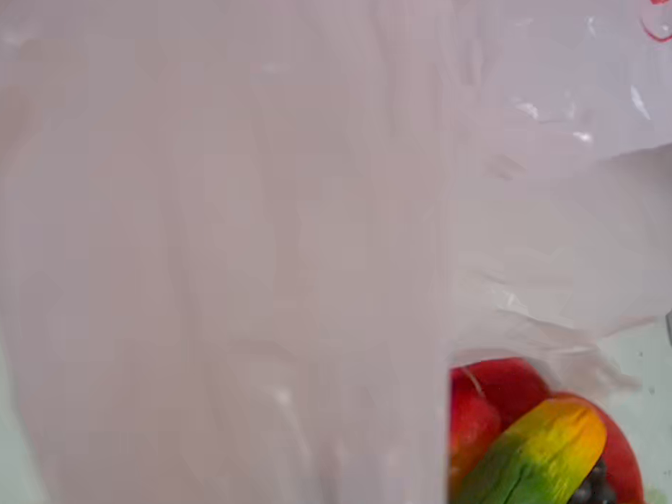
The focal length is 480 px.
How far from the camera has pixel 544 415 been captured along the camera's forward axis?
31.8 centimetres

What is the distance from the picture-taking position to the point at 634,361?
459mm

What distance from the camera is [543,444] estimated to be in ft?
0.99

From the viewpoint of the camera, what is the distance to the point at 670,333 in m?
0.48

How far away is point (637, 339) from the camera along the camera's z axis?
469 millimetres
